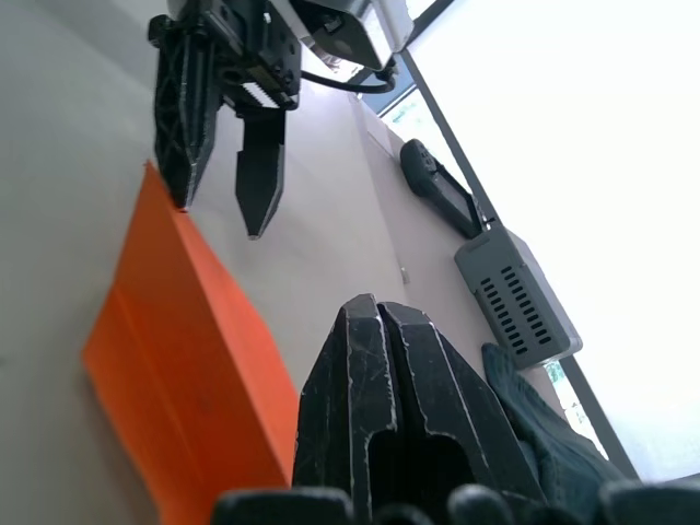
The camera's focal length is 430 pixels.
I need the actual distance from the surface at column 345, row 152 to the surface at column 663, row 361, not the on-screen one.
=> Approximately 0.699 m
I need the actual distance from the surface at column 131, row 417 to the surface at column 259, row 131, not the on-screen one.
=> Approximately 0.160 m
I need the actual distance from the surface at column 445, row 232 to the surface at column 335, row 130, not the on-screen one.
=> Approximately 0.253 m
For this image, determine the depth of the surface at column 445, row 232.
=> Approximately 0.657 m
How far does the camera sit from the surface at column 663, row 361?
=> Approximately 0.758 m
